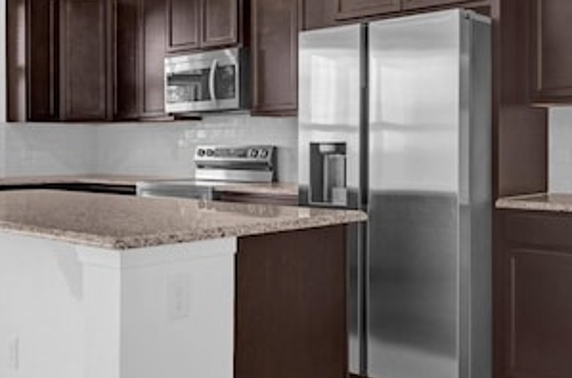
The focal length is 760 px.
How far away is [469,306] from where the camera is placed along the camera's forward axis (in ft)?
11.8

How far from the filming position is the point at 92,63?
621cm

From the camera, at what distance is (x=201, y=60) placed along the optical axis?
209 inches

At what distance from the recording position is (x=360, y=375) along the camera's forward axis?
3.92 m

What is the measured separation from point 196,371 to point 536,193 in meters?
2.43

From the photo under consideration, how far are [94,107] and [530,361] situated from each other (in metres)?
4.01

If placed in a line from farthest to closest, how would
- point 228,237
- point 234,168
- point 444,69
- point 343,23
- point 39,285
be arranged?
point 234,168 > point 343,23 > point 444,69 > point 39,285 > point 228,237

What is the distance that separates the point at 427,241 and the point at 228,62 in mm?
2135

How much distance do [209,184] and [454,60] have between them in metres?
2.11

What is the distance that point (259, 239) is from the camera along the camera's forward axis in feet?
7.84

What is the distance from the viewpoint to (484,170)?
145 inches

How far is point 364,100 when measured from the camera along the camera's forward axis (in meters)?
3.85

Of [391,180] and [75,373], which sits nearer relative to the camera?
[75,373]

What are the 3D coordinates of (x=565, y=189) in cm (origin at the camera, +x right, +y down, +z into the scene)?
(141, 0, 408)

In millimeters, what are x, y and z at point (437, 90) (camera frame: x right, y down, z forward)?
(684, -454, 3570)

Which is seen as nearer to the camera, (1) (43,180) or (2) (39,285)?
(2) (39,285)

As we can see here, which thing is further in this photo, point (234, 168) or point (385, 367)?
point (234, 168)

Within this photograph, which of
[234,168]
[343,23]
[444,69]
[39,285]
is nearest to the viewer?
[39,285]

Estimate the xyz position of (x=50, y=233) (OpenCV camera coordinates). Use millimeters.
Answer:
(-640, 123, 2024)

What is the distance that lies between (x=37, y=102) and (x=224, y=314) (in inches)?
172

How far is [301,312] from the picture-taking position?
8.47 ft

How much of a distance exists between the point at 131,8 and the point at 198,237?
4.49m

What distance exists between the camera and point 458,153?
3.53m
